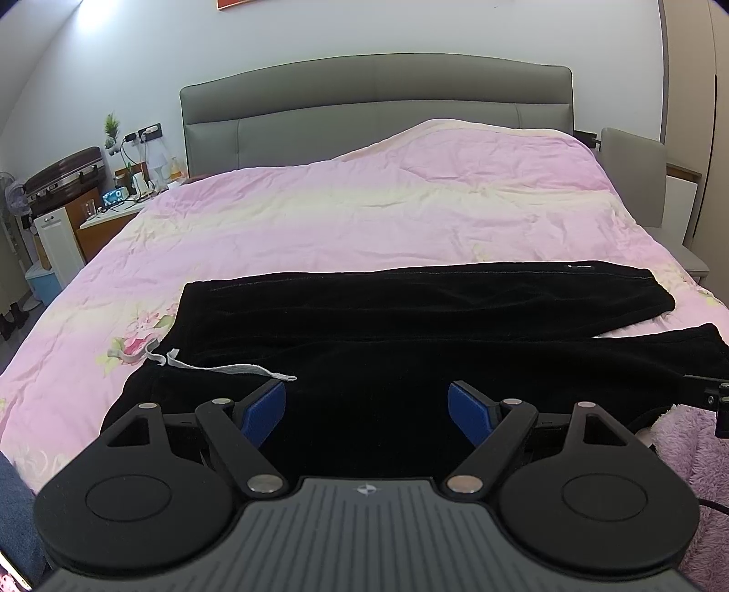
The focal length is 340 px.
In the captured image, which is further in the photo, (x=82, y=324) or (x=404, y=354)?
(x=82, y=324)

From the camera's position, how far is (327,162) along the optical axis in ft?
3.781

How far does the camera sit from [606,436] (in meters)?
0.072

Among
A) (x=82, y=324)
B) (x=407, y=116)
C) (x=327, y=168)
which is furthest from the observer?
(x=407, y=116)

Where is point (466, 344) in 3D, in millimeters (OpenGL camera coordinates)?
(120, -49, -393)

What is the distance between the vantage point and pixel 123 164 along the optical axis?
1.536 metres

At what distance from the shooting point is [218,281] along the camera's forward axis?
1.820 feet

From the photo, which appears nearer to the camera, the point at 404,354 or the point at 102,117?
the point at 404,354

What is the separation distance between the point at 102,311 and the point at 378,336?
565 millimetres

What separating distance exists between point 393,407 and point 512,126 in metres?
1.388

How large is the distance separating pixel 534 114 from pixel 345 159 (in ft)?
2.902

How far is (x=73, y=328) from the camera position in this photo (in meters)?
0.495

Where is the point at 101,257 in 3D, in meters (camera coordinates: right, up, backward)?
(-0.738, 0.131, -0.732)

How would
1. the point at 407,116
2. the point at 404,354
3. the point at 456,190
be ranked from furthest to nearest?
the point at 407,116, the point at 456,190, the point at 404,354

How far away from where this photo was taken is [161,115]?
1410mm

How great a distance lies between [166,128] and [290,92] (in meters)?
0.786

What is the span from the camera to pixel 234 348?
1.420 feet

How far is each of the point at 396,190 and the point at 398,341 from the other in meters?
0.649

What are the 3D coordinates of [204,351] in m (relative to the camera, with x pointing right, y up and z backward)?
(-0.226, -0.066, -0.436)

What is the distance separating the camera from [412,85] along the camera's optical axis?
123.6 cm

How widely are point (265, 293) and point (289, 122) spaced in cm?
111.3

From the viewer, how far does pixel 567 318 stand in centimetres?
46.1

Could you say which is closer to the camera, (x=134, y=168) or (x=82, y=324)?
(x=82, y=324)
